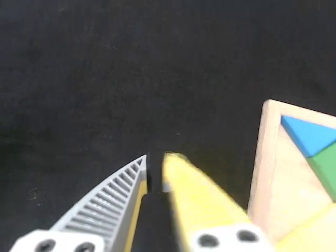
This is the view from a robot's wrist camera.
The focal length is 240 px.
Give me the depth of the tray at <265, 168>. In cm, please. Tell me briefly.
Around 16.8 cm.

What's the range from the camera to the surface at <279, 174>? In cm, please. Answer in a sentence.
That's 17.1 cm.

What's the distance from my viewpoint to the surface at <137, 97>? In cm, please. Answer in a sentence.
The camera is 17.6 cm from the surface at <137, 97>.

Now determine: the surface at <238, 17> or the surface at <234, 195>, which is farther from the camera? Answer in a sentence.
That's the surface at <238, 17>.

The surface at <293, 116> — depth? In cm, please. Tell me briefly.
Roughly 17.7 cm from the viewpoint.

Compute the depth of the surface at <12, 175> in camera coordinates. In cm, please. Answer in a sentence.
It's 15.6 cm away.

